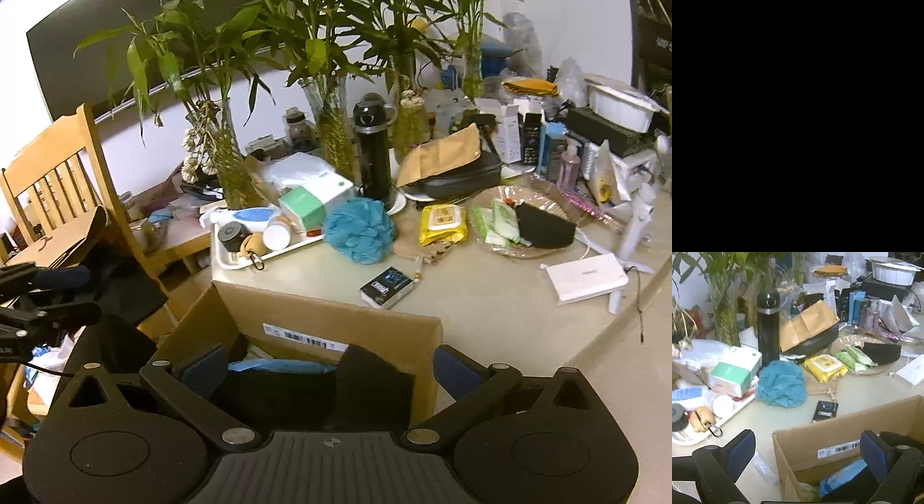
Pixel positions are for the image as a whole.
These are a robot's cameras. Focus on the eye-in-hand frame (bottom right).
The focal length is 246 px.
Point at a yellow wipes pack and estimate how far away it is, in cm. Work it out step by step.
Location: (825, 365)
Endpoints: (810, 374), (839, 361)
Span in the image = √((839 − 810)² + (374 − 361)²) = 32 px
Real span ≈ 9.2 cm
Distance = focal length × real span / span in the image = 246 × 9.2 / 32 = 70.7 cm
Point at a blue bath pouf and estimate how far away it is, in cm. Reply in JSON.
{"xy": [781, 383], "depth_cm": 56.1}
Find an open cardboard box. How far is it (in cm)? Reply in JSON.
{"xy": [879, 419], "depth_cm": 36.8}
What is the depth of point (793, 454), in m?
0.338
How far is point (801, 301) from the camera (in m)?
0.957
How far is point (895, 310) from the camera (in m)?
0.928
